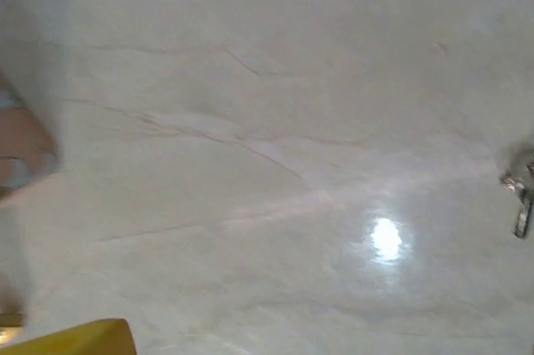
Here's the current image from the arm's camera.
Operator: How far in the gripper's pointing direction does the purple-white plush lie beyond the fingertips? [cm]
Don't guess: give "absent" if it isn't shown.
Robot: absent
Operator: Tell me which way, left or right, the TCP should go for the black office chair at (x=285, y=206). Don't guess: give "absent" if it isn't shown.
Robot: absent
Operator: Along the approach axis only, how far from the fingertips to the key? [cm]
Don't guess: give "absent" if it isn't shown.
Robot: 7.9
